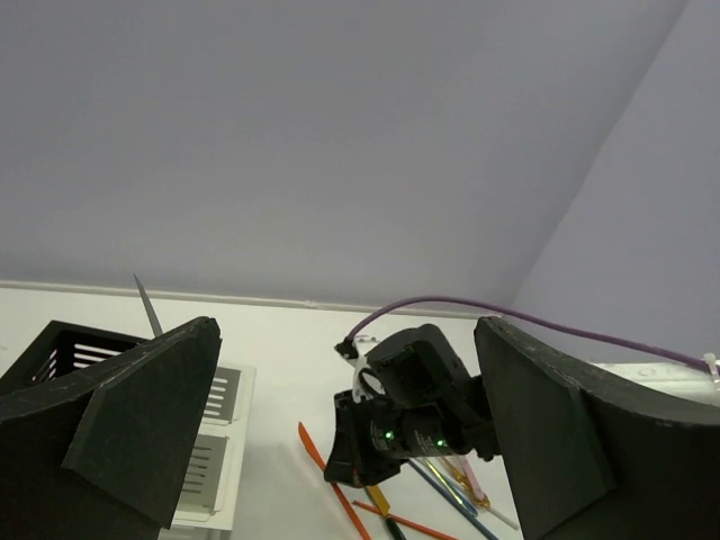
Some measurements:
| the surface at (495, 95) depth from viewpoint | 79.1cm. |
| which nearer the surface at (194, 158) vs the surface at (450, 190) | The surface at (194, 158). |
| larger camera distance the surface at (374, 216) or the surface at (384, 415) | The surface at (374, 216). |
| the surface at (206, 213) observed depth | 73.4cm. |
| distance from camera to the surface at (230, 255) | 79.6cm. |
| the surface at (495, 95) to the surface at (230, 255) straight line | 56.1cm. |
